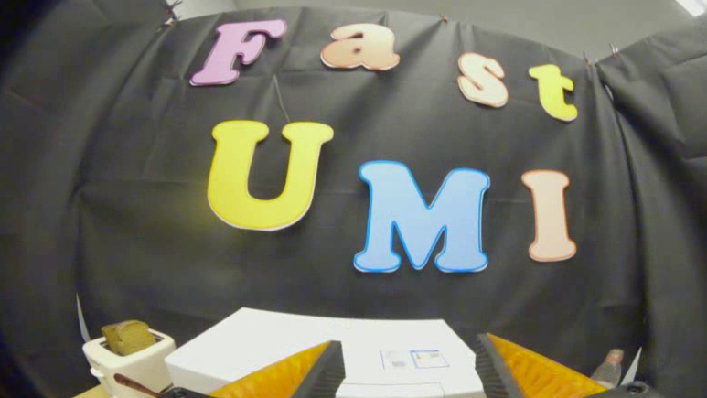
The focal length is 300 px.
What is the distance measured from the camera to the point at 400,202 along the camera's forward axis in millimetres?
723

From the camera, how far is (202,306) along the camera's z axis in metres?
0.62

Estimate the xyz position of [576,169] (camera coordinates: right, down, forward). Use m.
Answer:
(0.748, -0.124, 0.777)

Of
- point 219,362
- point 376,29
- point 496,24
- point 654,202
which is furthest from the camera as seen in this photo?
point 496,24

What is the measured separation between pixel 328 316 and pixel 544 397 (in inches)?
25.41

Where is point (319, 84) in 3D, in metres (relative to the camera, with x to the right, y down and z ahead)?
(-0.114, -0.387, 0.817)

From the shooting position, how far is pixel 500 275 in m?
0.68

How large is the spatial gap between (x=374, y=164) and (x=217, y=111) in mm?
508

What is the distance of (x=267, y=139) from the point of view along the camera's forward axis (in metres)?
0.76

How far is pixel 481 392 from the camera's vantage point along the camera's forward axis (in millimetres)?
235

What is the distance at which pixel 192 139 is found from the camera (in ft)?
2.43

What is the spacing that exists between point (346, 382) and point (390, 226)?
0.48 metres

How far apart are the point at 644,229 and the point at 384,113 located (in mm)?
928

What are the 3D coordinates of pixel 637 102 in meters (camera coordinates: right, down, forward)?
(1.028, -0.447, 0.642)

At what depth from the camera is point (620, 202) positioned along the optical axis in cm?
66.3

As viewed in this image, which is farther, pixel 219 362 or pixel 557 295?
pixel 557 295

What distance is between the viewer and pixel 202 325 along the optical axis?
0.61 m

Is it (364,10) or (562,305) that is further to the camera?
(364,10)

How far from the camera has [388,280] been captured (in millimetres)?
678

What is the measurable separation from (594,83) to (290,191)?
4.260 feet

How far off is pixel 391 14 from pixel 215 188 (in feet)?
3.11

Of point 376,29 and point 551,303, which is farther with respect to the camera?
point 376,29

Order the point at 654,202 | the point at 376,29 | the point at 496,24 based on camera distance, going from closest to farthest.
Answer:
the point at 654,202 → the point at 376,29 → the point at 496,24
